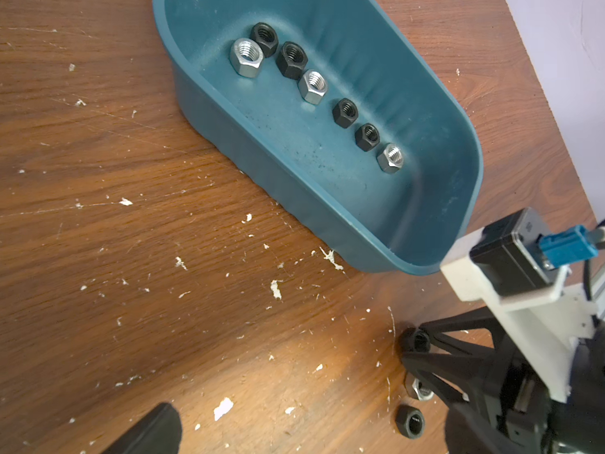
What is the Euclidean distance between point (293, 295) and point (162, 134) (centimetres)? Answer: Looks like 14.6 cm.
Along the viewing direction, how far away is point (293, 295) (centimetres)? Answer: I'd say 21.4 cm.
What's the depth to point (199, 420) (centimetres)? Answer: Approximately 16.6 cm.
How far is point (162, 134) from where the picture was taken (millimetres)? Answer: It's about 207 mm away.
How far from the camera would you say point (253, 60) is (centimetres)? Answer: I'd say 24.8 cm.
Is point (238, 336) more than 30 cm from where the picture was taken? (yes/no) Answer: no
